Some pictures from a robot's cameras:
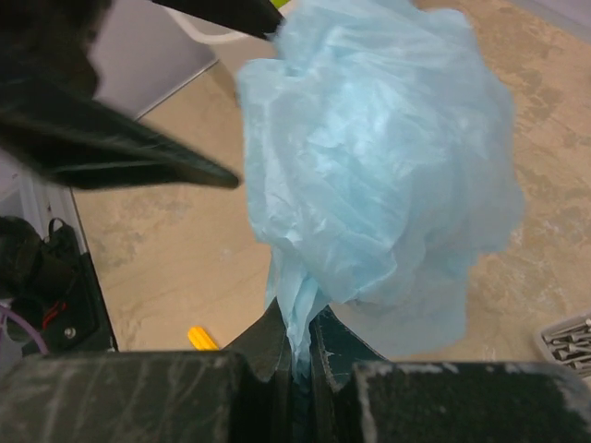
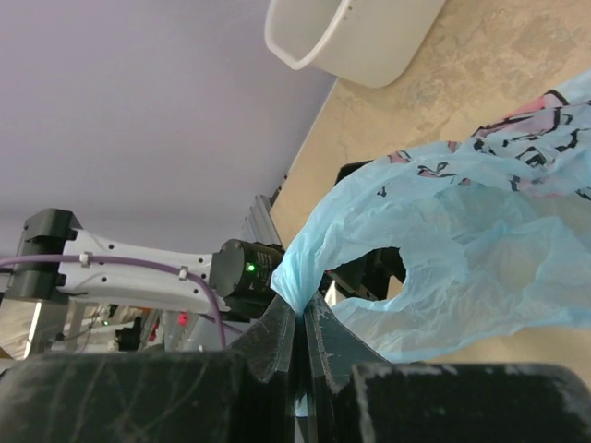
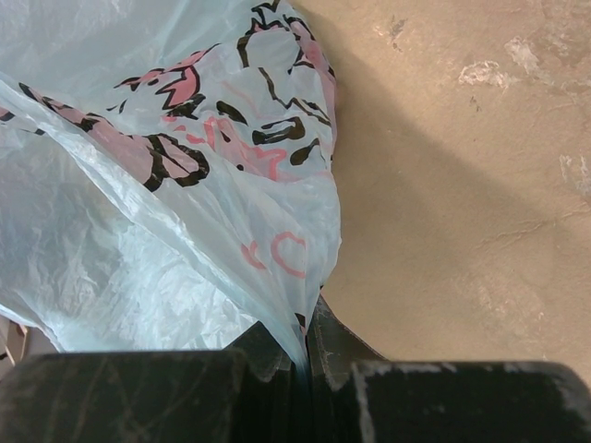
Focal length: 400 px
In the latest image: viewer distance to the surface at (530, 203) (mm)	222
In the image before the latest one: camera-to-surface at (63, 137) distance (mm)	732
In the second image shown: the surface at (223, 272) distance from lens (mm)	382
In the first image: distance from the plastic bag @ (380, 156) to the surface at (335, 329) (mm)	45
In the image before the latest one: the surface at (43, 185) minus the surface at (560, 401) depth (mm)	743
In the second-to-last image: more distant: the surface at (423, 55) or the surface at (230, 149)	surface at (230, 149)
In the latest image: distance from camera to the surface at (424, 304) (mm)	272
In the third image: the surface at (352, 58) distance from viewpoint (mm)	278
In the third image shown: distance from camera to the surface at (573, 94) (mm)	202
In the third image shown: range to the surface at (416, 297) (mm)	275
